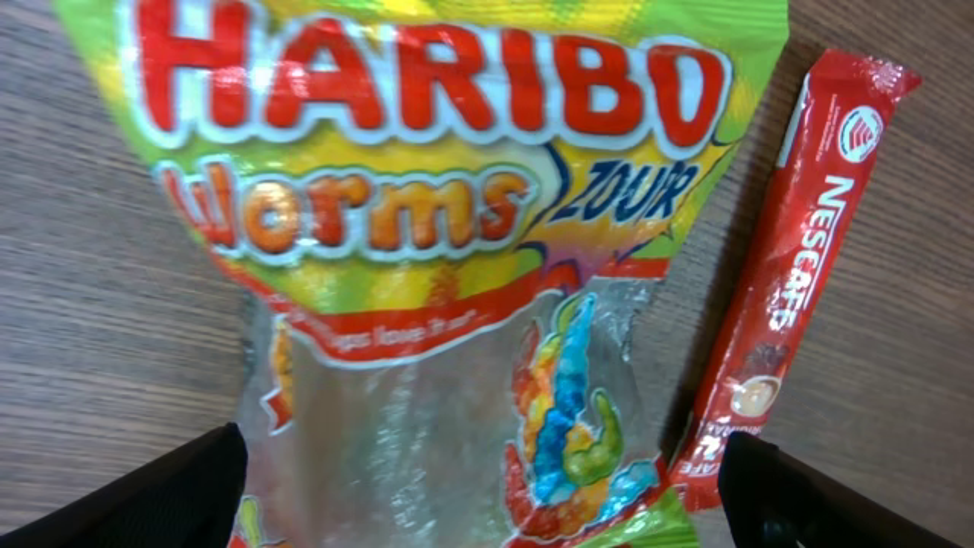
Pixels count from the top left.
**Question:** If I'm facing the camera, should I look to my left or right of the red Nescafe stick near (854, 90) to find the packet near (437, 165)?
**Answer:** Right.

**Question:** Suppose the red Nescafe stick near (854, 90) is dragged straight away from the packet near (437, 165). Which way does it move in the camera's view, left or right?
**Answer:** Right.

